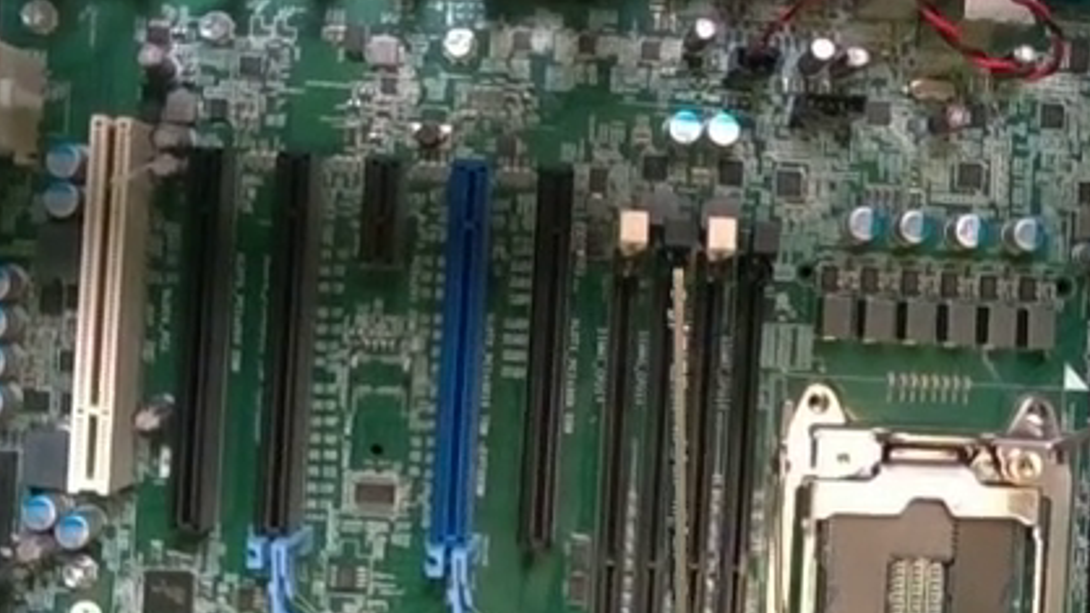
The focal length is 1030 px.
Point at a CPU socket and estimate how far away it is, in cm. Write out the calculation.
Position in the image: (921, 580)
Edges: (770, 570), (1067, 583)
Apparent size = √((1067 - 770)² + (583 - 570)²) = 297 px
Real size ≈ 7.6 cm
Depth = focal length · real size / apparent size = 1030 · 7.6 / 297 = 26.4 cm
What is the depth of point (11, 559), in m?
0.234
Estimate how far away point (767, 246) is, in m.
0.233
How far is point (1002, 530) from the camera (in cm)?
25.6
